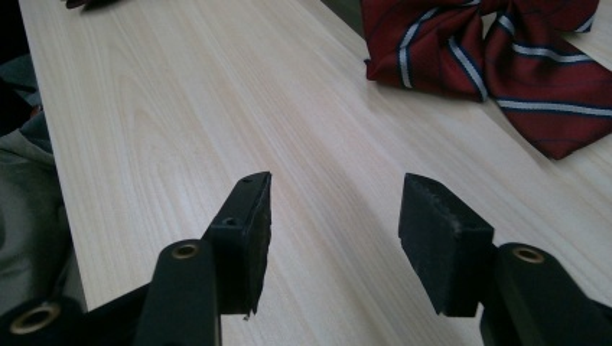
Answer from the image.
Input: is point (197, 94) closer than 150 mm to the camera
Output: no
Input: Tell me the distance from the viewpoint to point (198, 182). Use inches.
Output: I'd say 7.7 in.
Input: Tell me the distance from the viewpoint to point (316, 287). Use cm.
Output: I'd say 15.9 cm.
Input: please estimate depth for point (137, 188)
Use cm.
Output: The depth is 20.2 cm.
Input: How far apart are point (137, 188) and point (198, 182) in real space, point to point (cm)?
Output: roughly 4.3 cm
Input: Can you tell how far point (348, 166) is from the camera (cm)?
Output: Point (348, 166) sits about 18.0 cm away.
